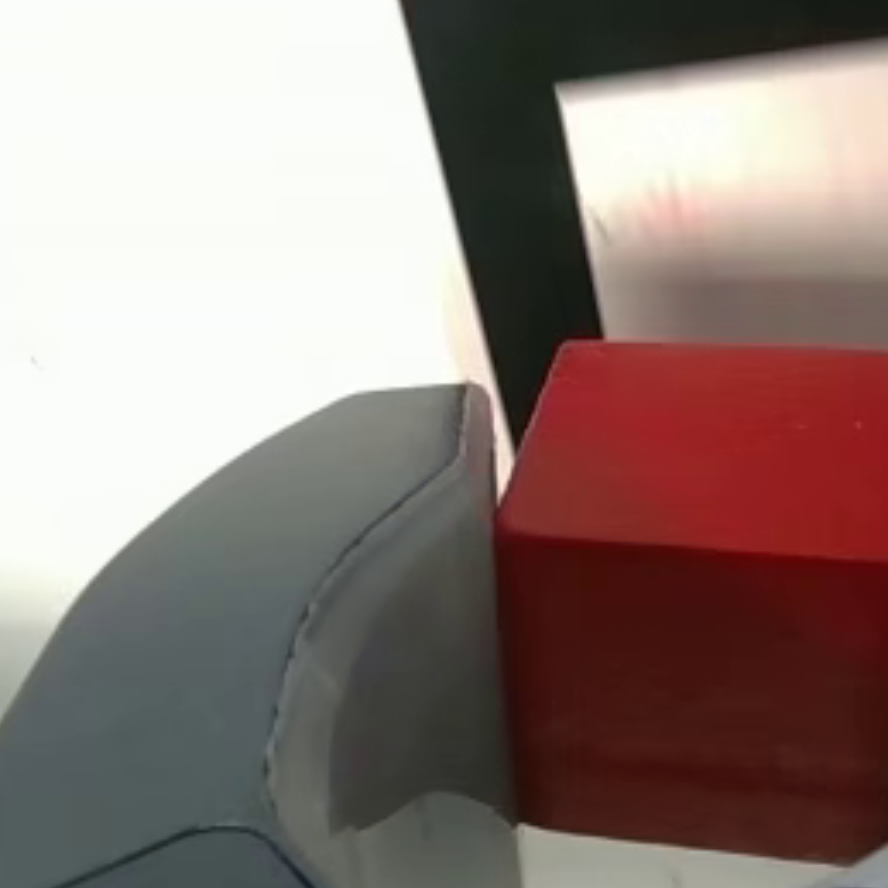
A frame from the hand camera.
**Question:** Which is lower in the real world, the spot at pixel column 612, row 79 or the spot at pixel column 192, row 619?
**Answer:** The spot at pixel column 612, row 79.

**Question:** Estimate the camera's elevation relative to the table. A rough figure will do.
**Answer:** 7 inches.

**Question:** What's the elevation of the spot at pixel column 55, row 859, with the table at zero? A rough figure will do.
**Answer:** 5 inches.

